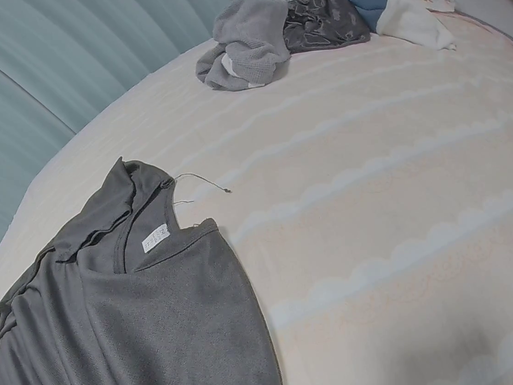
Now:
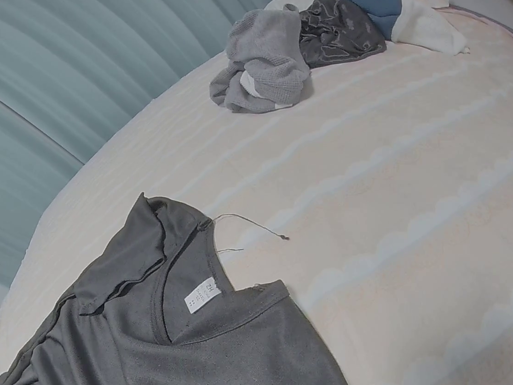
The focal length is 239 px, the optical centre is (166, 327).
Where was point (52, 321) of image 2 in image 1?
[32, 272]
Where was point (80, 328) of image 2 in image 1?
[56, 276]
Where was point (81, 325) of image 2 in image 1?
[57, 273]
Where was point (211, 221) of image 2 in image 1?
[173, 180]
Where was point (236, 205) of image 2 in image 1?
[195, 166]
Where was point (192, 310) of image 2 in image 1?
[146, 250]
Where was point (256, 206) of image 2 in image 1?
[210, 167]
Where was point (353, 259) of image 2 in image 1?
[277, 204]
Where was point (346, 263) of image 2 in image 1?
[271, 207]
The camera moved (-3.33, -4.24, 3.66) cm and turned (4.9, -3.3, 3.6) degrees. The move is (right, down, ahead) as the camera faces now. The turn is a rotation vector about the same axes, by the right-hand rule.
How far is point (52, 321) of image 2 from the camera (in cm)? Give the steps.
Same point in image 1: (32, 272)
Lens distortion: too large to triangulate
Depth by eye ≈ 38.8 cm
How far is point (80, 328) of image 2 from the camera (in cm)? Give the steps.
Same point in image 1: (56, 276)
Lens distortion: too large to triangulate
Depth by eye ≈ 32.3 cm
